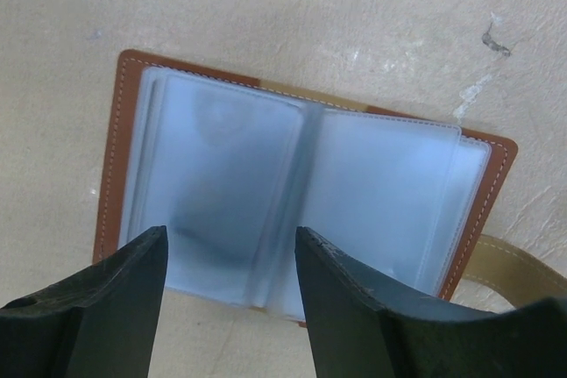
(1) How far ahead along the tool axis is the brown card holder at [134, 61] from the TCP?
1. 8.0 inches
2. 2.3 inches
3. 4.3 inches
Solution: 2
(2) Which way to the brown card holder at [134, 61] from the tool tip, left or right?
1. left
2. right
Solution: 1
